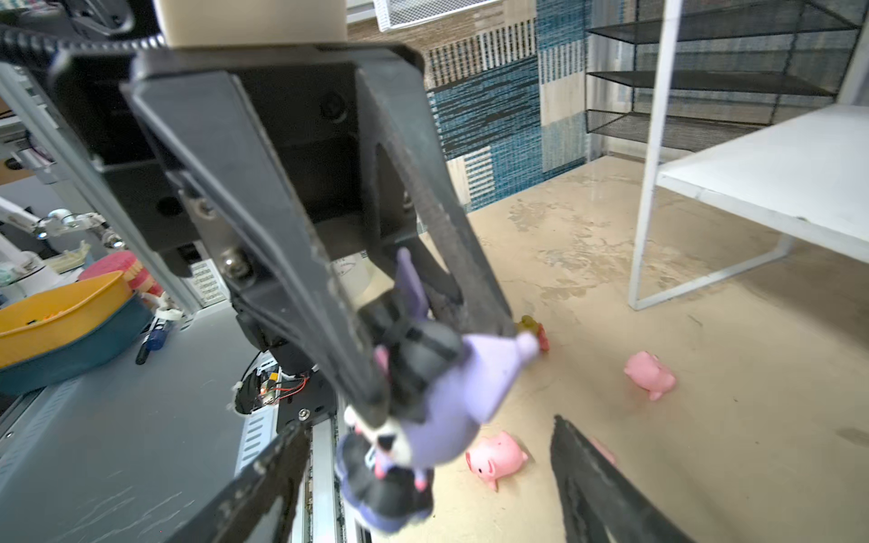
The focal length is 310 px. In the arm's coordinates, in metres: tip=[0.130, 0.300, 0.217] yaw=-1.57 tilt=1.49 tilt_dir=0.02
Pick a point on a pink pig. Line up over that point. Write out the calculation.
Pink pig: pixel (496, 457)
Going straight down, the gripper lands at: (426, 442)
Gap right in the picture ≈ 0.017 m
Gap up in the picture ≈ 0.085 m, ignoring height (the point only appears below the landing spot because of the viewpoint)
Picture right, in the arm's axes = (cos(yaw), sin(yaw)) = (cos(-1.57), sin(-1.57)) = (0.001, -1.000)
Picture up, in the arm's axes = (-sin(yaw), cos(yaw)) = (1.000, 0.001)
Move = gap right * picture right + gap up * picture up = 0.017 * (0.001, -1.000) + 0.085 * (1.000, 0.001) = (0.085, -0.017) m
Goal = tip + move = (0.130, 0.300) + (0.085, -0.017) = (0.215, 0.283) m
Length of the move = sqrt(0.085^2 + (-0.017)^2) = 0.087 m
Lined up before moving (within 0.02 m)? 0.087 >= 0.02, so no
